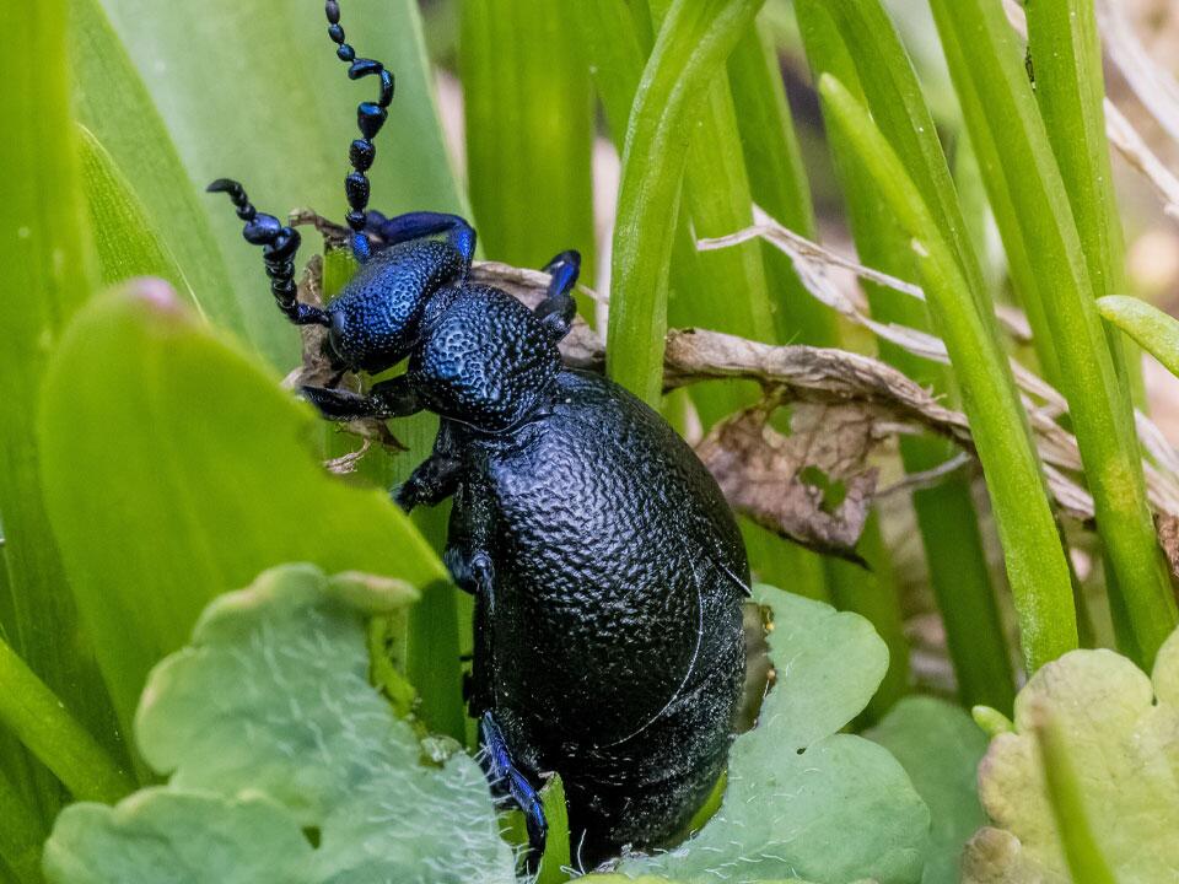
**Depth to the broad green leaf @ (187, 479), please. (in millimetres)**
The scene depth at the broad green leaf @ (187, 479) is 58 millimetres.

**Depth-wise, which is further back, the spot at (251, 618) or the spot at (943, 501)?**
Comparing the spot at (943, 501) and the spot at (251, 618), the more distant object is the spot at (943, 501).

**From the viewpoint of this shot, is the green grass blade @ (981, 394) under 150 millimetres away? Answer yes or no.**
yes

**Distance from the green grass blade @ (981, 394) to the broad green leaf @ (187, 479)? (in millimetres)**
The green grass blade @ (981, 394) lies at a distance from the broad green leaf @ (187, 479) of about 31 millimetres.

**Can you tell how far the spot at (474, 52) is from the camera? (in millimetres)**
The spot at (474, 52) appears at a camera distance of 91 millimetres.

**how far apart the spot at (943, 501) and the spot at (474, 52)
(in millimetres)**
Measured in 3D, the distance from the spot at (943, 501) to the spot at (474, 52) is 33 millimetres.

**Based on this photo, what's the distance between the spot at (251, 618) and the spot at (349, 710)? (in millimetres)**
The segment joining the spot at (251, 618) and the spot at (349, 710) has a length of 6 millimetres.

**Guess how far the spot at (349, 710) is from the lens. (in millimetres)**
The spot at (349, 710) sits 64 millimetres from the camera.

